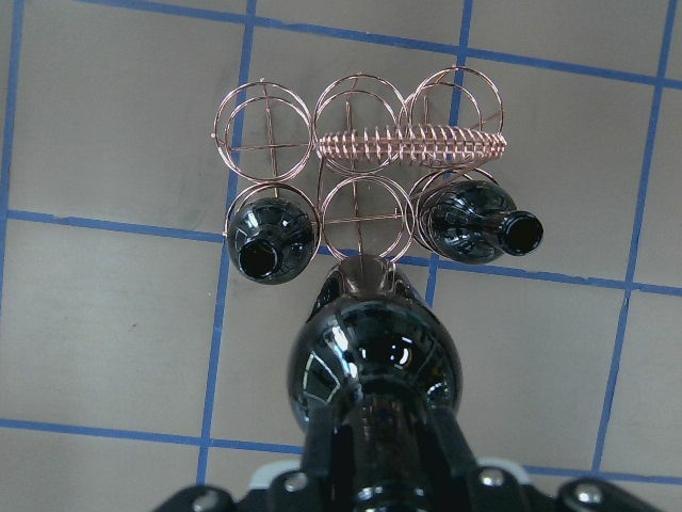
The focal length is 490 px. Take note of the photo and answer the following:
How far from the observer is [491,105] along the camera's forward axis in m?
0.560

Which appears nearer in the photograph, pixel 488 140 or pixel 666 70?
pixel 488 140

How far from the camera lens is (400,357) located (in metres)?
0.177

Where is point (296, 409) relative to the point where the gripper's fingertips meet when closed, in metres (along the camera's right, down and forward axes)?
(-0.031, 0.001, 0.034)

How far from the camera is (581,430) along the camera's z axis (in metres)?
0.605

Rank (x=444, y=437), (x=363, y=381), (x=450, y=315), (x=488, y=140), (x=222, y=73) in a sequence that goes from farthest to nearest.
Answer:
(x=450, y=315) → (x=222, y=73) → (x=488, y=140) → (x=363, y=381) → (x=444, y=437)

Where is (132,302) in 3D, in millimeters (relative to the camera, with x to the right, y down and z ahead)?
(-242, 56, 555)

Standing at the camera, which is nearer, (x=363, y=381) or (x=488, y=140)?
(x=363, y=381)

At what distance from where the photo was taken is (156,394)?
567mm

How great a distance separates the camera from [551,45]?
1.825 feet

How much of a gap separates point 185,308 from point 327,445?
1.520 ft

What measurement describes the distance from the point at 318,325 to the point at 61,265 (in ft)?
1.523

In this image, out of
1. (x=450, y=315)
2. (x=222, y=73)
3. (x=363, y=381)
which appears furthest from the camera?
(x=450, y=315)

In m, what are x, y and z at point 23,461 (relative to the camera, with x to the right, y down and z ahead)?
(-0.374, 0.241, 0.565)

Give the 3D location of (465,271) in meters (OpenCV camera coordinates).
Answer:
(0.138, 0.022, 0.575)

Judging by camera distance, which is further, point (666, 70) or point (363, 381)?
point (666, 70)

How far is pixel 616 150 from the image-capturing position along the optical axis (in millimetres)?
573

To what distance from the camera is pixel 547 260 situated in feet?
1.908

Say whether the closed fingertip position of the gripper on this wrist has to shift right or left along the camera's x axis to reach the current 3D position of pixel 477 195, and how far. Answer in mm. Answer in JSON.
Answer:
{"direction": "right", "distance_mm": 95}

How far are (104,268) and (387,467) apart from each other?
51.5 centimetres

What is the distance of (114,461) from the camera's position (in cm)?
57.2

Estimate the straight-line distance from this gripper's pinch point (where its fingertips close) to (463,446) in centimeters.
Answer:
3.7

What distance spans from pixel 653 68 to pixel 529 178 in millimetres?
192

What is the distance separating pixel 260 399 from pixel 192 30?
41.9cm

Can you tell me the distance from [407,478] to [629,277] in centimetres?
57.7

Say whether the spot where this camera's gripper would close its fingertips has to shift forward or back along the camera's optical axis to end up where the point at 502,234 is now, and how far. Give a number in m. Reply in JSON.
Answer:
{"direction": "forward", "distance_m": 0.161}

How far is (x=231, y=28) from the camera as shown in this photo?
0.533m
